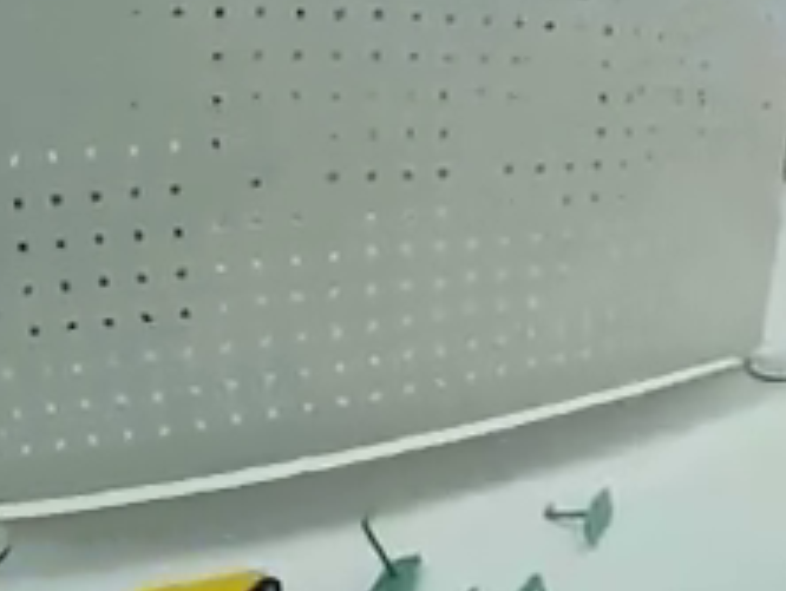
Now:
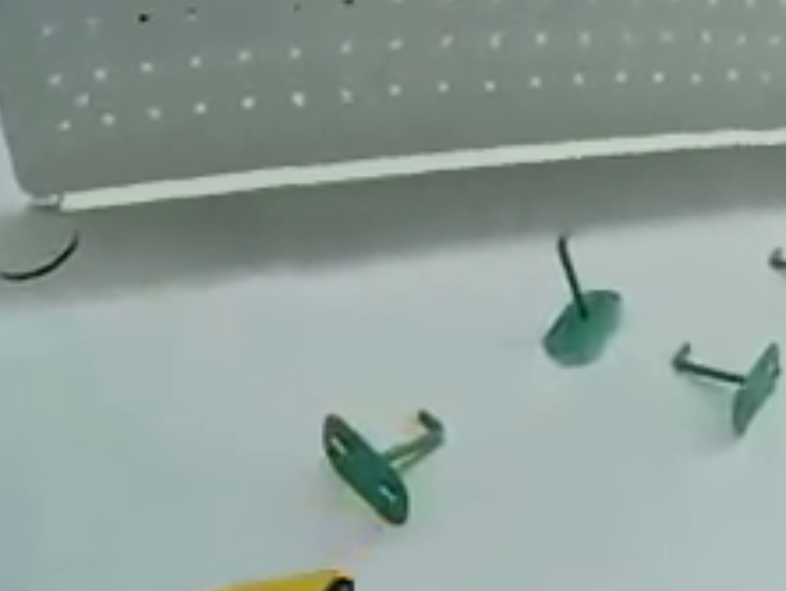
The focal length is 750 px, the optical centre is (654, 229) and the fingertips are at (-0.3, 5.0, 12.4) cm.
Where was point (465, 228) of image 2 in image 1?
[302, 519]
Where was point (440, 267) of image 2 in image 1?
[288, 549]
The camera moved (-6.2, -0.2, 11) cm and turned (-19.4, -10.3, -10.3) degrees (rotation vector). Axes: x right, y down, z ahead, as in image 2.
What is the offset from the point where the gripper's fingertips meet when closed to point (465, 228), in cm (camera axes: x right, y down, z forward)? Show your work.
Same point in image 1: (302, 519)
Lens distortion: too large to triangulate
Depth: about 36.6 cm
Right of the camera: about -9.4 cm
Down from the camera: about -0.1 cm
Offset = (right, down, depth) - fingertips = (-9.4, -0.1, 36.6) - (-0.3, 5.0, 12.4) = (-9.1, -5.1, 24.2) cm
Between the fingers? no
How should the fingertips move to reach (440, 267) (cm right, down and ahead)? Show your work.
Same point in image 1: (288, 549)
Lens distortion: too large to triangulate
Depth: about 33.7 cm
Right of the camera: about -9.9 cm
Down from the camera: about 1.7 cm
Offset = (right, down, depth) - fingertips = (-9.9, 1.7, 33.7) - (-0.3, 5.0, 12.4) = (-9.6, -3.3, 21.3) cm
Between the fingers? no
